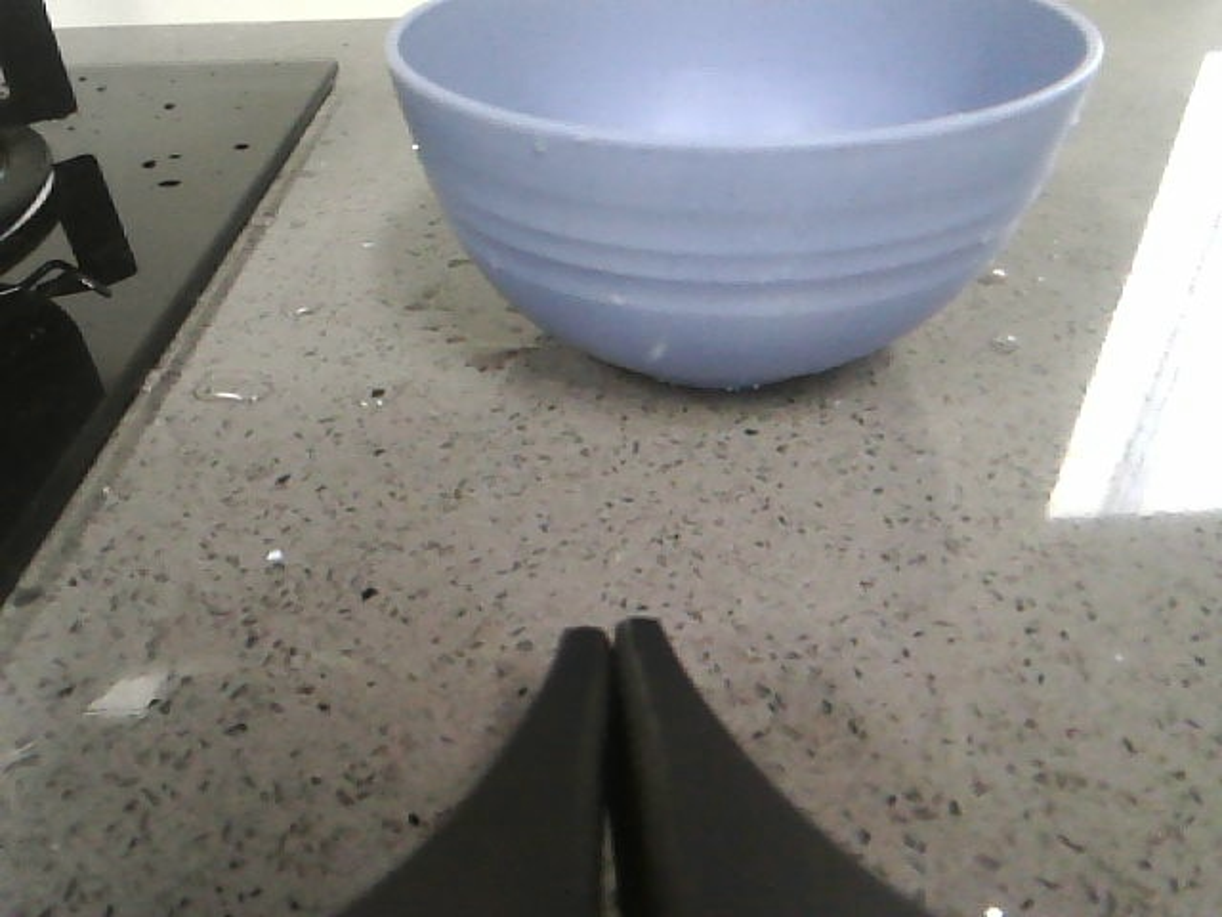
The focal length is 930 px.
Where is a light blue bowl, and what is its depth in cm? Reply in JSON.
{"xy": [718, 191], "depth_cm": 15.3}
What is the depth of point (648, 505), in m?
0.192
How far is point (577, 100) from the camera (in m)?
0.272
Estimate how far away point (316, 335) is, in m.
0.249
